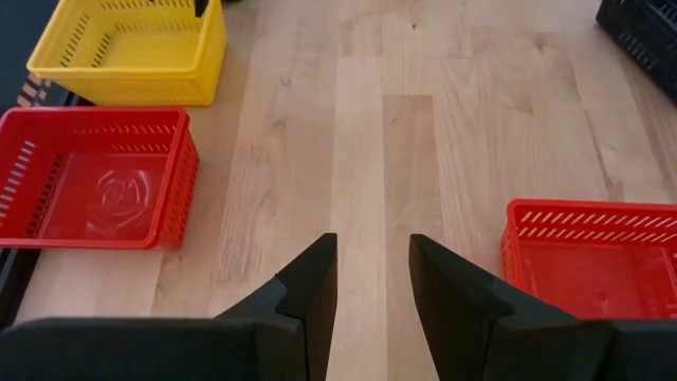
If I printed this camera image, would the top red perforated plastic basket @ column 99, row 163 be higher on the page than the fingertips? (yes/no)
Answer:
yes
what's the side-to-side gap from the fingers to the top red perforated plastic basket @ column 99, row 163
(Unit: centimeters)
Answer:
23.4 left
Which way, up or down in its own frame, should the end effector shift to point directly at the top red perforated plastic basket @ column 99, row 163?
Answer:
down
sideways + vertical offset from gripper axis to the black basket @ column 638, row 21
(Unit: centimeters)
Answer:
26.1 right / 9.7 up
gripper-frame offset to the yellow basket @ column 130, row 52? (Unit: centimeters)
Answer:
23.9 left / 7.4 up / 30.0 forward
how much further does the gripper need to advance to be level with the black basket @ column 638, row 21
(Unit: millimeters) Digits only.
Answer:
251
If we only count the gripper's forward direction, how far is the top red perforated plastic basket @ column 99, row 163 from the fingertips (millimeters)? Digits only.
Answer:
207
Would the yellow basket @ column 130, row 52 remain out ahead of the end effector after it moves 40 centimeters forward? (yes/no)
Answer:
no
